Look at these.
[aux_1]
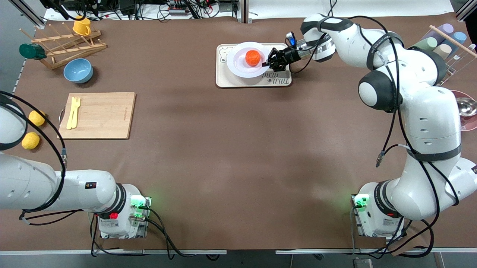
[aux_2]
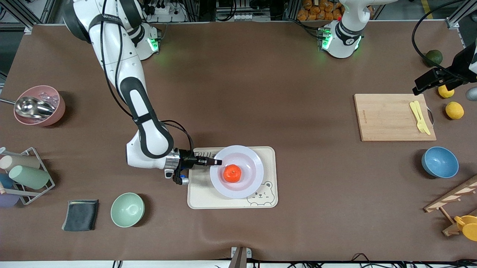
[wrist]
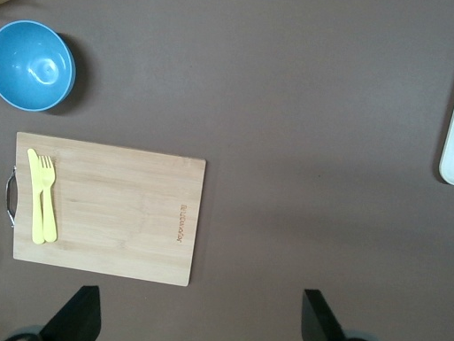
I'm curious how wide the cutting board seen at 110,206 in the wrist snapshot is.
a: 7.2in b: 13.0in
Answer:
b: 13.0in
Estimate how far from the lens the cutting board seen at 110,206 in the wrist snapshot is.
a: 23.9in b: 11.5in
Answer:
a: 23.9in
